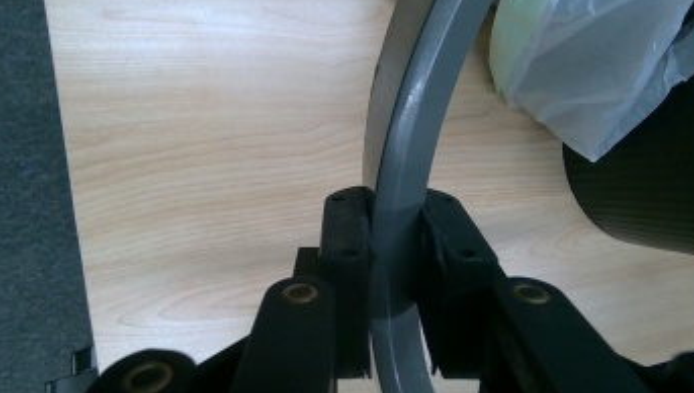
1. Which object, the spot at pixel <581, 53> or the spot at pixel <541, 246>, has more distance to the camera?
The spot at pixel <541, 246>.
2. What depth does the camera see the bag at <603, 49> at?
0.280 m.
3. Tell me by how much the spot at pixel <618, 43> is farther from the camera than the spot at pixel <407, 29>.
0.185 m.
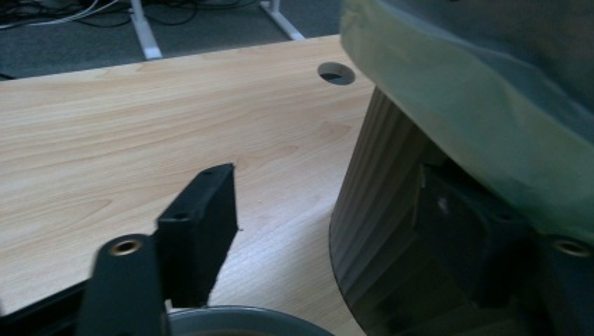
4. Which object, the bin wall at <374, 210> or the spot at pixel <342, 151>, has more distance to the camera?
The spot at pixel <342, 151>.
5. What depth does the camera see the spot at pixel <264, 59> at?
0.383 m.
